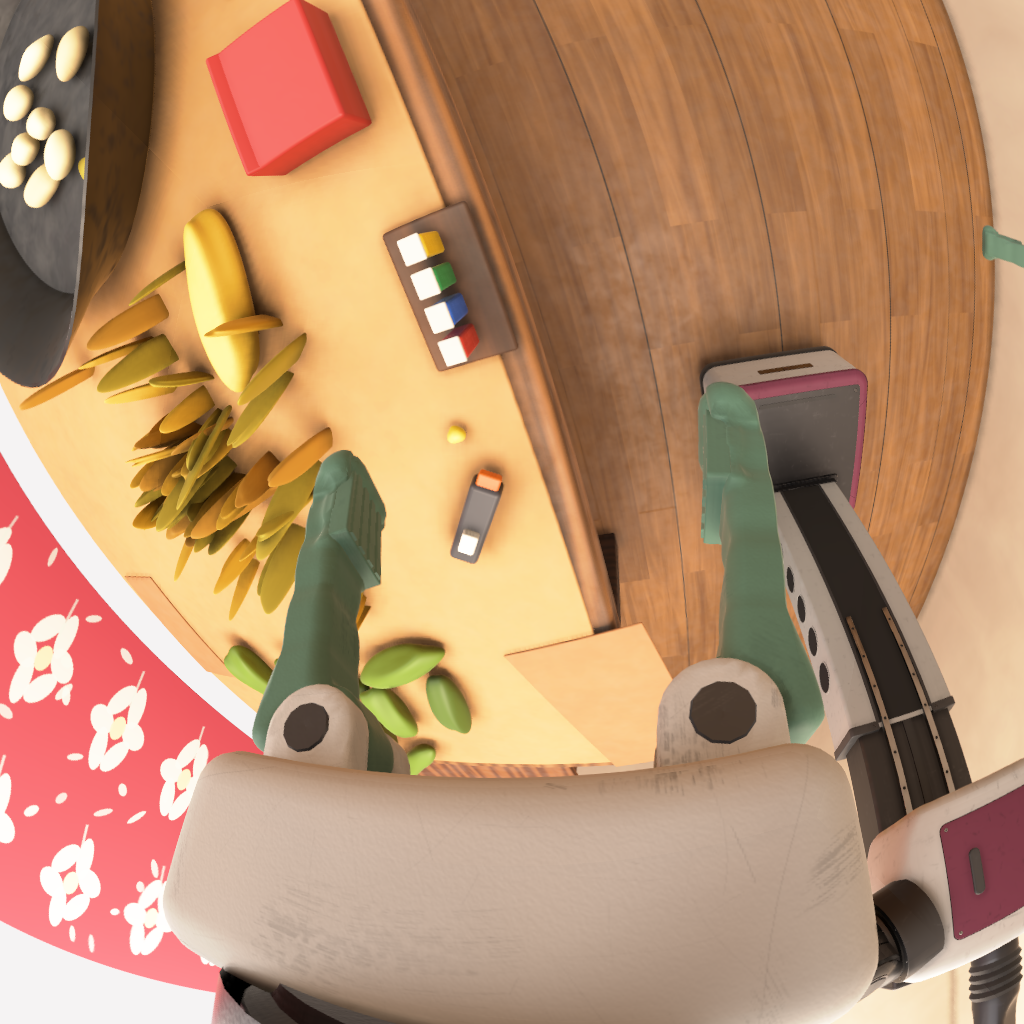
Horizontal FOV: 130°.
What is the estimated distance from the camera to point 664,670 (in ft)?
2.089

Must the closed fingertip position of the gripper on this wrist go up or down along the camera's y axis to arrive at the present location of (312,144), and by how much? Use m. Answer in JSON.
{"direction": "up", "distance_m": 0.278}

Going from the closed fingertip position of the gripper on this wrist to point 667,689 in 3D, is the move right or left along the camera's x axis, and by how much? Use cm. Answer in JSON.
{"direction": "right", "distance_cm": 1.6}

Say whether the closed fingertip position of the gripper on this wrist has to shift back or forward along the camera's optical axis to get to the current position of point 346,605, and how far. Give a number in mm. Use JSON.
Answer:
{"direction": "back", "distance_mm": 31}

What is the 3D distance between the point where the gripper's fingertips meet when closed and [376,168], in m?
0.336

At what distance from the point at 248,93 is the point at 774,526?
44.7cm

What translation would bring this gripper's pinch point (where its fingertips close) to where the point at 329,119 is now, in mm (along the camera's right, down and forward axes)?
(-140, -273, 90)

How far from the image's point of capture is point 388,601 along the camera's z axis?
63.0 centimetres

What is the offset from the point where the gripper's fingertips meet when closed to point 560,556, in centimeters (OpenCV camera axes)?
(5.2, 7.0, 39.1)

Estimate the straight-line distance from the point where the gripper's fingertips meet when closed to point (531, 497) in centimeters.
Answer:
34.6

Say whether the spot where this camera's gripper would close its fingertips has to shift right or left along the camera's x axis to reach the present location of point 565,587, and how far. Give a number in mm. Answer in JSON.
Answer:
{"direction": "right", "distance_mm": 62}

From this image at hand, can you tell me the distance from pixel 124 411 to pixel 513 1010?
0.766 metres

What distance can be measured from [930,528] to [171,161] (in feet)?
7.188

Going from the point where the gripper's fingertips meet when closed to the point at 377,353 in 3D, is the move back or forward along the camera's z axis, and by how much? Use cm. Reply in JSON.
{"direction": "forward", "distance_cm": 26.7}

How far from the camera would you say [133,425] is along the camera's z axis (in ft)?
1.638

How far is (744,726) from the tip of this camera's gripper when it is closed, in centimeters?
10.1

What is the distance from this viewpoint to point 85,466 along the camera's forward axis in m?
0.577

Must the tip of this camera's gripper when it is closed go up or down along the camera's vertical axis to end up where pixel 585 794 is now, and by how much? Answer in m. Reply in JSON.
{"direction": "down", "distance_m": 0.046}

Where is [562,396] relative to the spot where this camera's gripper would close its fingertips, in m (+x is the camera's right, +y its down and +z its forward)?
(0.129, -0.288, 1.030)

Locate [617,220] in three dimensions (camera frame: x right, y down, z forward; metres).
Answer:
(0.242, -0.668, 0.864)
